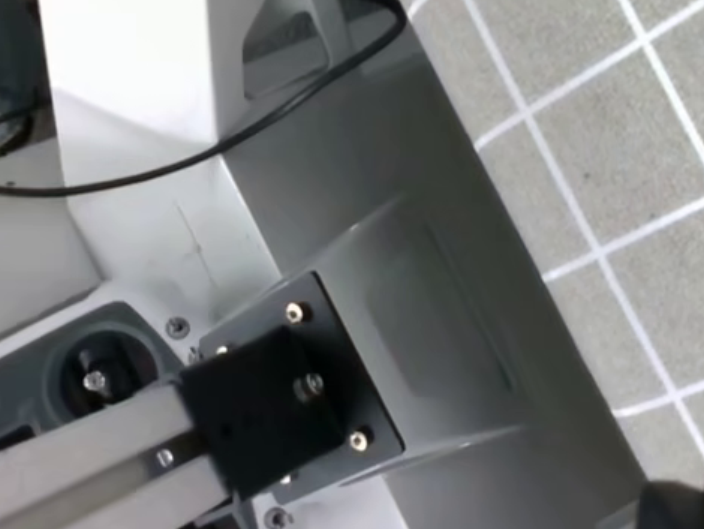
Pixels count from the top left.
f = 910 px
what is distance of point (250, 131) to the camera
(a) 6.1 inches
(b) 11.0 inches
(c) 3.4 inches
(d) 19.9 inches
d
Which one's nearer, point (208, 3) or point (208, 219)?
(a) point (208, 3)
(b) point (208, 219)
a
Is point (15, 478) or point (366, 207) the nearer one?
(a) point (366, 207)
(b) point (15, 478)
b
